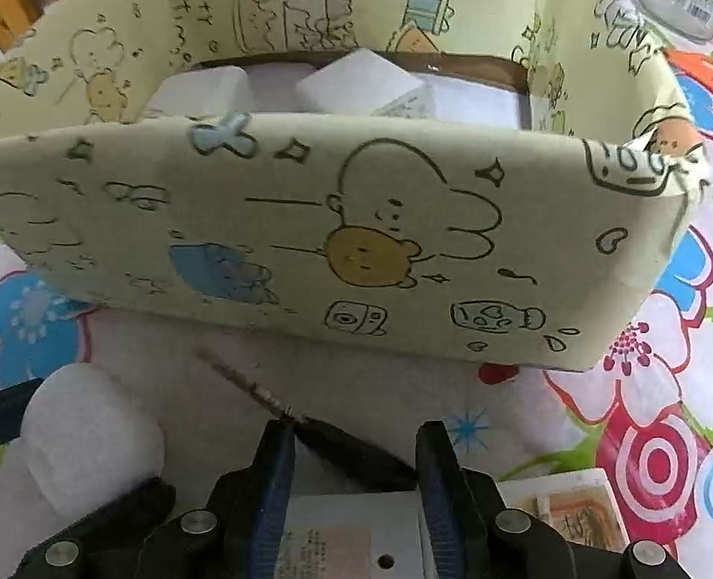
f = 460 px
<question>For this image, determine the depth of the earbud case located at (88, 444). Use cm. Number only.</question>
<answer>11.3</answer>
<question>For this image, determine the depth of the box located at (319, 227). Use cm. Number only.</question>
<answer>8.6</answer>
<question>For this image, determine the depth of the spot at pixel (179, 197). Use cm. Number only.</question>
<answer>8.5</answer>
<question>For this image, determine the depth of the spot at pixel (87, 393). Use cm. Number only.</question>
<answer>12.2</answer>
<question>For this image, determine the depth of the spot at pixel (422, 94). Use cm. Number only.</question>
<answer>16.4</answer>
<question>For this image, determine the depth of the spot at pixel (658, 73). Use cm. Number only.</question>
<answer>7.7</answer>
